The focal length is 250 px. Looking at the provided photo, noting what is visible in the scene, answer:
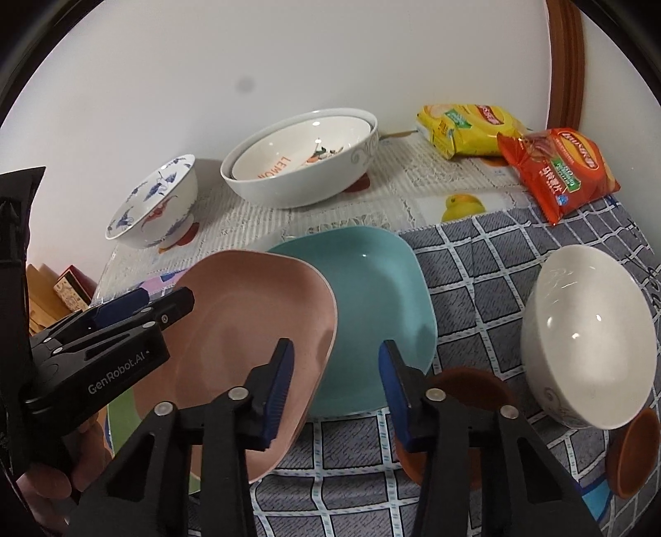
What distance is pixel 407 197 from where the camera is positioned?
9.70 inches

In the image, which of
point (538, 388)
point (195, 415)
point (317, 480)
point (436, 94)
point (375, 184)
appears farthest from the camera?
point (436, 94)

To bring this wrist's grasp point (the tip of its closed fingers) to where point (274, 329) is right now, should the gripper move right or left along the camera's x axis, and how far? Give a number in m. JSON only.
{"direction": "left", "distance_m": 0.039}

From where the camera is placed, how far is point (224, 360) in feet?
0.51

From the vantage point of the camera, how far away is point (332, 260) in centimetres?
21.3

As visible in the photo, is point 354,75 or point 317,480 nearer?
point 317,480

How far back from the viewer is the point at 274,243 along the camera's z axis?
244mm

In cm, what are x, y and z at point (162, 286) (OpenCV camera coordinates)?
(-20.2, 0.5, 24.7)

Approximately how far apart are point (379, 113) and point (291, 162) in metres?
0.17

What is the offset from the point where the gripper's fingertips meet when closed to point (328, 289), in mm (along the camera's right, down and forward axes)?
(-5, -32, 3)

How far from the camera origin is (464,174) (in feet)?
0.86

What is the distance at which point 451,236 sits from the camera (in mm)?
207

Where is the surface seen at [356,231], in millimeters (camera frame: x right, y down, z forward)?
(17, -41, 202)

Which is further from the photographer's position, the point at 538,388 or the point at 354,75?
the point at 354,75

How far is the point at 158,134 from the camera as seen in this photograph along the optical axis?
0.29 m

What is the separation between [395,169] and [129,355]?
0.32 meters

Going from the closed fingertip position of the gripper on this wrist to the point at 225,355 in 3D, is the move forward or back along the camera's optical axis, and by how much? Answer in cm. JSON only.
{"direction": "forward", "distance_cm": 2.7}

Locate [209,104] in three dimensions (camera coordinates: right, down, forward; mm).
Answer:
(-194, -272, 285)

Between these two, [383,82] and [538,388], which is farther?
[383,82]

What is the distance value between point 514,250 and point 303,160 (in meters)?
0.29

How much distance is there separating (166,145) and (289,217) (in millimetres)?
286

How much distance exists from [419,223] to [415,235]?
0.057 feet

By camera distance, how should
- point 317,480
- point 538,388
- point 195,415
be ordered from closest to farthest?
point 195,415 → point 538,388 → point 317,480

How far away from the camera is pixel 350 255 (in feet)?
0.69

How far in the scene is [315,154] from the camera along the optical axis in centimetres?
33.3

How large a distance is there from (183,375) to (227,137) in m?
0.36

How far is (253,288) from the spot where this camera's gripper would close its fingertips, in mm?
76
